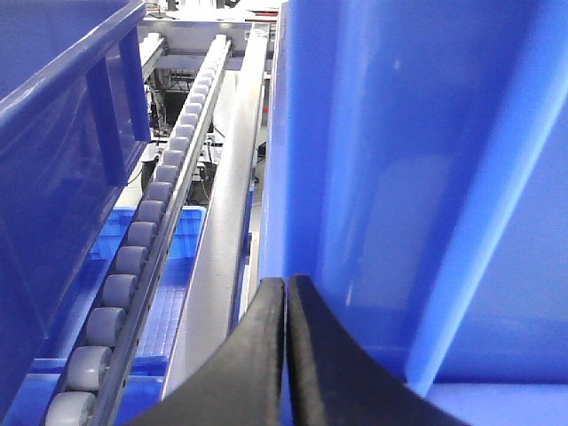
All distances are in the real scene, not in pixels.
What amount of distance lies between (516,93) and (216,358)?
7.6cm

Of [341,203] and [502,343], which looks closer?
[341,203]

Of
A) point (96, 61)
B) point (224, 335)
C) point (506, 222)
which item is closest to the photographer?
point (506, 222)

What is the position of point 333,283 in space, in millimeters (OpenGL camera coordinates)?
(14, -24, -124)

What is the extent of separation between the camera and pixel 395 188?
106 millimetres

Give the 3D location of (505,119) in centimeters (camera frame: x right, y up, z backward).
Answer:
(4.6, 1.6, -9.1)

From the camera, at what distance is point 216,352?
0.263 ft

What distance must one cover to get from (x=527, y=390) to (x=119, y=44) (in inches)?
17.30

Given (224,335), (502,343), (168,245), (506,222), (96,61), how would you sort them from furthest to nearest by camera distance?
(168,245)
(96,61)
(224,335)
(502,343)
(506,222)

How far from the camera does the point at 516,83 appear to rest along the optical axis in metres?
0.086

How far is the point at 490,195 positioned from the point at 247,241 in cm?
30.4

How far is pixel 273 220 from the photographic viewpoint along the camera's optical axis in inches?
6.66

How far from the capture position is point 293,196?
116mm

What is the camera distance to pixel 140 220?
1.538ft

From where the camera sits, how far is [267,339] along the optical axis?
8.4 centimetres

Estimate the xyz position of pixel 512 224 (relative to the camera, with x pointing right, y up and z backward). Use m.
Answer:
(0.059, -0.007, -0.114)

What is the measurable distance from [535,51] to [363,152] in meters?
0.038

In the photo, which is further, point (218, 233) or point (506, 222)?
point (218, 233)

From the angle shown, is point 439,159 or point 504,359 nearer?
point 439,159

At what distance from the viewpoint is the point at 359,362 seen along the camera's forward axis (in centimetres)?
7.6

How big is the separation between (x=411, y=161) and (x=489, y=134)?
0.67 inches

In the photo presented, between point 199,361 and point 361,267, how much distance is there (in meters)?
0.196

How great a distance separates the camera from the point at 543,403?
0.489 feet
